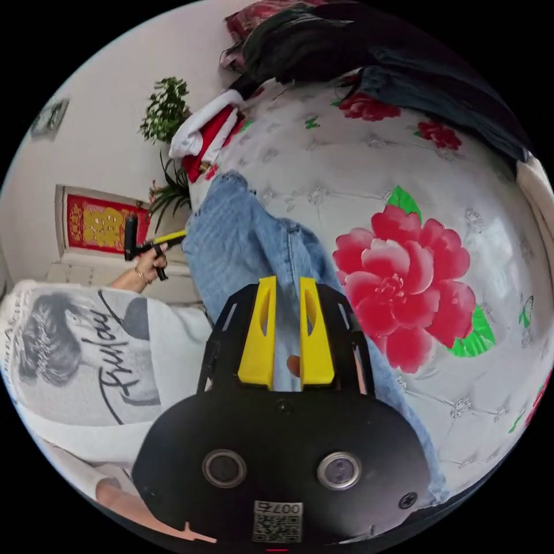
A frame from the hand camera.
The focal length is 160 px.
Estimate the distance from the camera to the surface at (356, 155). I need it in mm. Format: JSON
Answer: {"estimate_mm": 192}
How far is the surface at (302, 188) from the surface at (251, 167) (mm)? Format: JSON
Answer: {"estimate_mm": 186}
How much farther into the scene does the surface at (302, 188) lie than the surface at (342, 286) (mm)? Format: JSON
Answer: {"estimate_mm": 48}
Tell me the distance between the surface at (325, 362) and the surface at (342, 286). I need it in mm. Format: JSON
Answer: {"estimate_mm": 149}
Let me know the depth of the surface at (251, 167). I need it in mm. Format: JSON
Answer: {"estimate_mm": 335}
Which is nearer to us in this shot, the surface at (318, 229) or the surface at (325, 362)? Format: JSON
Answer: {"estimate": "surface at (325, 362)"}
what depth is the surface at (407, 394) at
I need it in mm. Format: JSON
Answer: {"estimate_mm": 132}
